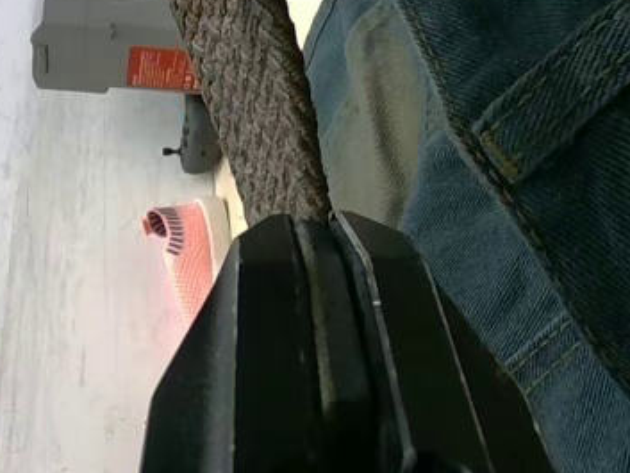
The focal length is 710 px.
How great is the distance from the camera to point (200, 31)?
0.418 feet

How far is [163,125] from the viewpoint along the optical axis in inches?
28.91

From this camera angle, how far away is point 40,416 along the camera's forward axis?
1.944 ft

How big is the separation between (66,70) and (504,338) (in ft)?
1.741

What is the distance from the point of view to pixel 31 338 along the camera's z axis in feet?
2.027

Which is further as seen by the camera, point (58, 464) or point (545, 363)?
point (58, 464)

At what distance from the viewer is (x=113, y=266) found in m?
0.661

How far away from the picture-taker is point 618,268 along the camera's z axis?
135mm

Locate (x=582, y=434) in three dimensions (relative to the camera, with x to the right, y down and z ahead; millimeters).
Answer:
(57, 43, 155)

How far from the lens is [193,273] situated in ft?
2.040

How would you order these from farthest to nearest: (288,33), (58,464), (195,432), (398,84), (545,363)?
(58,464) > (398,84) > (545,363) > (288,33) > (195,432)

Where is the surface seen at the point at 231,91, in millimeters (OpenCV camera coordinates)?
(-15, -26, 125)

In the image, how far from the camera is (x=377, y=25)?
29.6cm

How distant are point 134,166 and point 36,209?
4.12 inches

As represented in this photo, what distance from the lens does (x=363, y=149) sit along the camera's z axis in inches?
12.62

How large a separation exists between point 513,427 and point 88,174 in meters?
0.683

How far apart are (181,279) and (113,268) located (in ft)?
0.261

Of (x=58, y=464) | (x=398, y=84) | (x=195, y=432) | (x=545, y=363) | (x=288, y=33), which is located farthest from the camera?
(x=58, y=464)

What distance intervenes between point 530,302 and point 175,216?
0.501 m

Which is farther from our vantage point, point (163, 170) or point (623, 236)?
point (163, 170)

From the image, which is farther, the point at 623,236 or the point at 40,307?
the point at 40,307

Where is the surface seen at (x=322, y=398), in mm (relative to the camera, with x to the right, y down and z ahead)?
(1, 15, 66)

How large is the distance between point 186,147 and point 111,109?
120 millimetres
